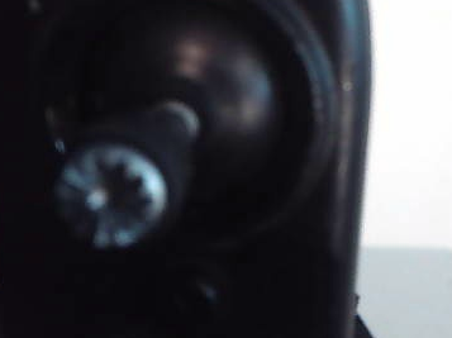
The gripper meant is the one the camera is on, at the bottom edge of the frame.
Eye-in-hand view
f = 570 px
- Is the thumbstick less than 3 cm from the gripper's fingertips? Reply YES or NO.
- NO.
